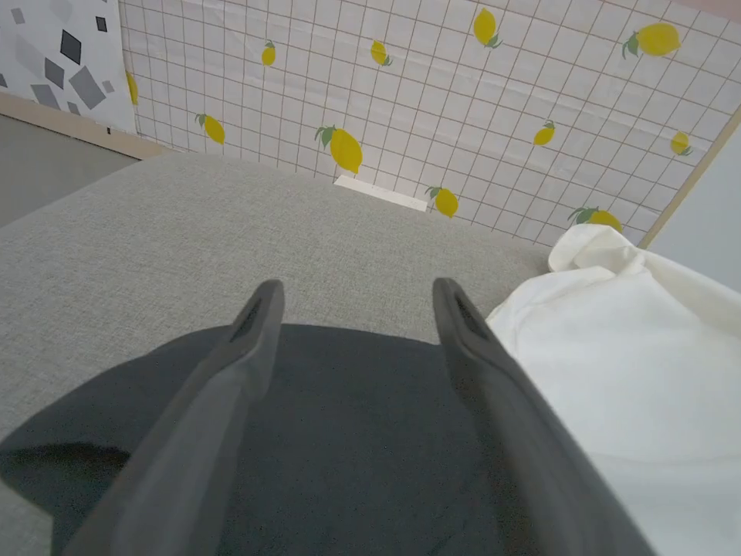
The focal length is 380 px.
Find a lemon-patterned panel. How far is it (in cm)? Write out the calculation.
Location: (390, 93)
Edges: (137, 122), (729, 122)
Size in pixels = 729 − 137 = 592 px
True size ≈ 121.0 cm
Depth = focal length × true size / size in pixels = 380 × 121.0 / 592 = 77.7 cm
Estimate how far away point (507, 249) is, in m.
0.331
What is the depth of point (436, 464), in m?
0.158
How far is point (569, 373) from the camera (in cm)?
21.7
